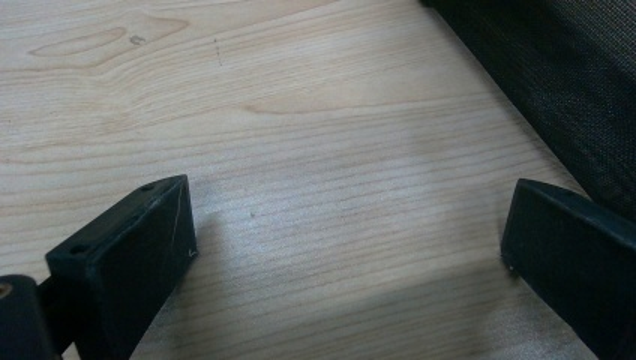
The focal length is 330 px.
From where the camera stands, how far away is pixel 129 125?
114 mm

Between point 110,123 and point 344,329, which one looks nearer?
point 344,329

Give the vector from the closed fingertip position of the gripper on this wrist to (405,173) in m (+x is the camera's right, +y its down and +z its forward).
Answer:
(0.019, -0.010, -0.007)

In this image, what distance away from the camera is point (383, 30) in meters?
0.133

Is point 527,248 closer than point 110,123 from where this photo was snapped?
Yes

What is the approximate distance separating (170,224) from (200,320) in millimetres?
31

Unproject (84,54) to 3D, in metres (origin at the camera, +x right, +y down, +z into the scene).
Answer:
(-0.093, -0.050, 0.128)

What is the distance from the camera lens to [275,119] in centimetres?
11.5

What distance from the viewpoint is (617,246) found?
0.060m

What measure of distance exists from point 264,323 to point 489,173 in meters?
0.084

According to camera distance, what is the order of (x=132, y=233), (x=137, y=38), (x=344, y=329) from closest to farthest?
(x=132, y=233), (x=344, y=329), (x=137, y=38)

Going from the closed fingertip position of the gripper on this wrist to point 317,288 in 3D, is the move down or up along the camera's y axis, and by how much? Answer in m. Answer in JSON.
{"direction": "down", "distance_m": 0.023}

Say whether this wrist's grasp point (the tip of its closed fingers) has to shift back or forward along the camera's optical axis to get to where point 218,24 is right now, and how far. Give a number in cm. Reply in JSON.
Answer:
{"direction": "forward", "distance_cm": 2.1}

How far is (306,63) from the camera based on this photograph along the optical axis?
4.95 inches

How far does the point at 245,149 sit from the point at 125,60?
0.213 ft

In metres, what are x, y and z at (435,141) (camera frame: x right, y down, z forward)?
(0.040, -0.013, 0.111)

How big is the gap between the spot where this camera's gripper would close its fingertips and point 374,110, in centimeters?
3.4

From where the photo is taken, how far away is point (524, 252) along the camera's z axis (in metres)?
0.079

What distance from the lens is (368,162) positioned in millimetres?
108

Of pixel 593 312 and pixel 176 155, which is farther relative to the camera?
pixel 176 155

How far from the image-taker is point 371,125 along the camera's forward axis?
114mm

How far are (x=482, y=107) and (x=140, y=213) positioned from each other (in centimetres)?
11.4

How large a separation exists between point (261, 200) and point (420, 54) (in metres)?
0.084

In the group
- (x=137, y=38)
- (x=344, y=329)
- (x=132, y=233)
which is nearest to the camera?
(x=132, y=233)

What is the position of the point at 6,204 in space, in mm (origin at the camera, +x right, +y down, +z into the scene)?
(-98, 8, 102)

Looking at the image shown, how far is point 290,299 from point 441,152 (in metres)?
0.068

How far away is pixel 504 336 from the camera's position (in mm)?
86
